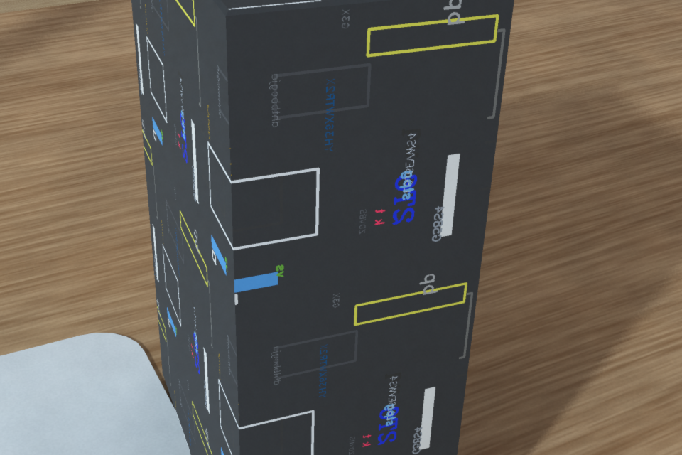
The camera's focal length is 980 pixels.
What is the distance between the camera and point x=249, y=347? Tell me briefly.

Roughly 0.206 m from the viewpoint.

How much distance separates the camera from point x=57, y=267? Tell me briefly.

Roughly 0.382 m.

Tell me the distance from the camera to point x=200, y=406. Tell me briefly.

Close to 0.262 m.

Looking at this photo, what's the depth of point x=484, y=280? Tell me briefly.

Roughly 0.383 m.

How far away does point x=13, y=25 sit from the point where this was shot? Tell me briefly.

Close to 0.606 m.

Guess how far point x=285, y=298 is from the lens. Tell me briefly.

Around 0.203 m.

